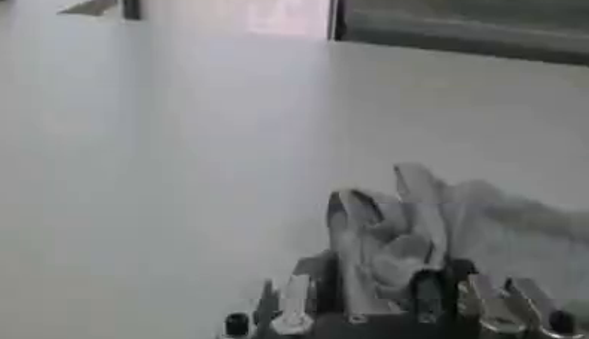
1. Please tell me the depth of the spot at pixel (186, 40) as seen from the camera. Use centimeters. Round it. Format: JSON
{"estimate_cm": 56}
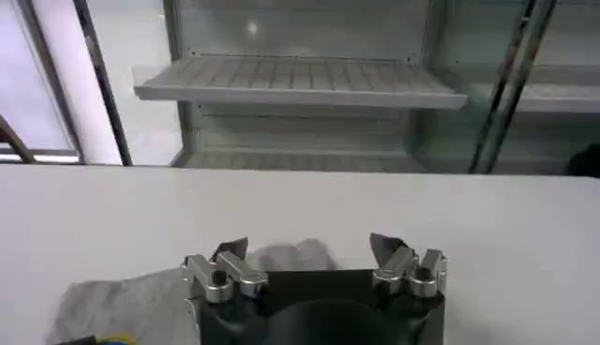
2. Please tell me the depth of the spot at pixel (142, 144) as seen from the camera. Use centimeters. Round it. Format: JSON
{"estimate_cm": 107}
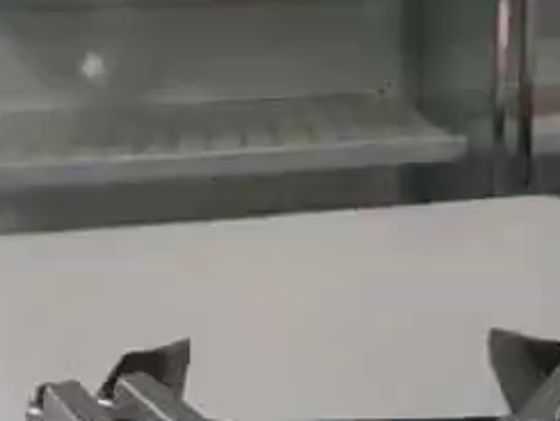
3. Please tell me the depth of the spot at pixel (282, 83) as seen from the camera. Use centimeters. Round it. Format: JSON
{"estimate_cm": 156}
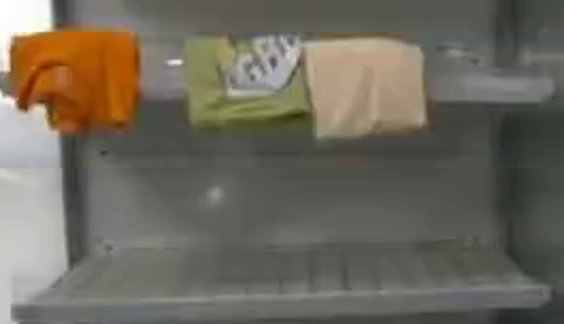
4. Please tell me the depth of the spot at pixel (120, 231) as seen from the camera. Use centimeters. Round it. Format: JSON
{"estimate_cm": 160}
